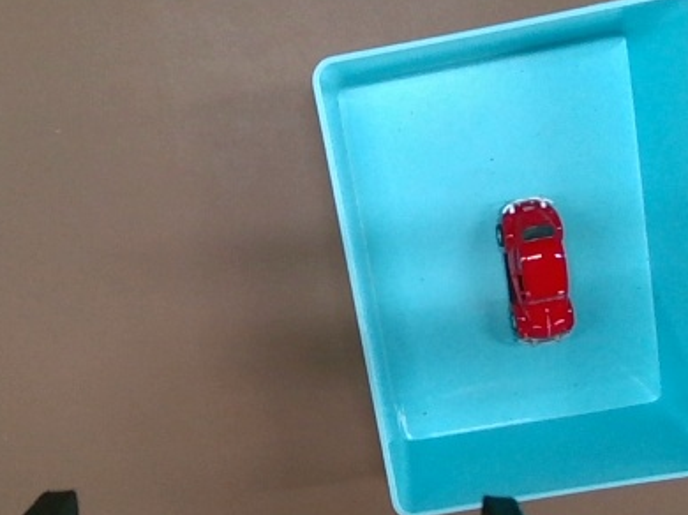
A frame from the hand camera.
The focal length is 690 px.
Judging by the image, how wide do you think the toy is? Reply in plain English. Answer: A gripper closing on the toy needs an opening of about 1.7 inches.
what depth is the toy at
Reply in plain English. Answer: From the lens, the toy is about 19.6 inches away.
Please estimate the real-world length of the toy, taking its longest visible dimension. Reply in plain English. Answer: End to end, the toy spans about 4.2 inches.
